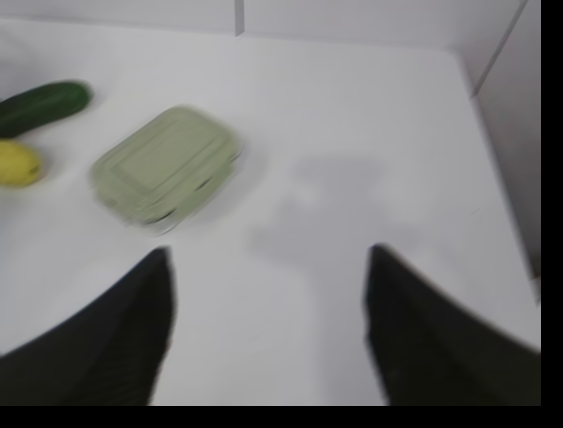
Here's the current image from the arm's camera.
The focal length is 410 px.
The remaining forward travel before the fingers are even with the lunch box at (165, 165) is 11.4 inches.
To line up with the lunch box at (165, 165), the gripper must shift left.
